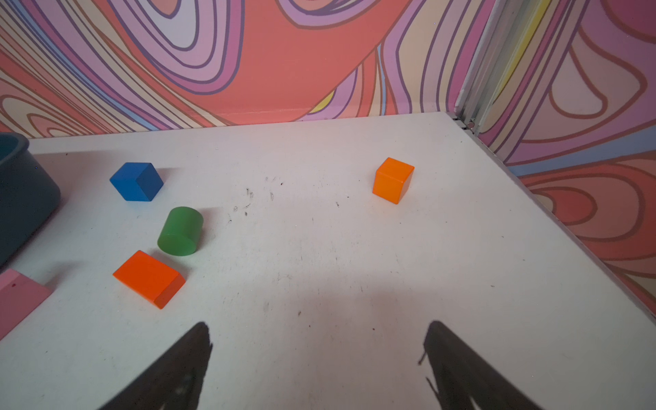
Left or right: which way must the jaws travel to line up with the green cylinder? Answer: left
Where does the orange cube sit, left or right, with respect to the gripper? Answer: right
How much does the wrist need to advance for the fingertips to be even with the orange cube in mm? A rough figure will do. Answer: 156
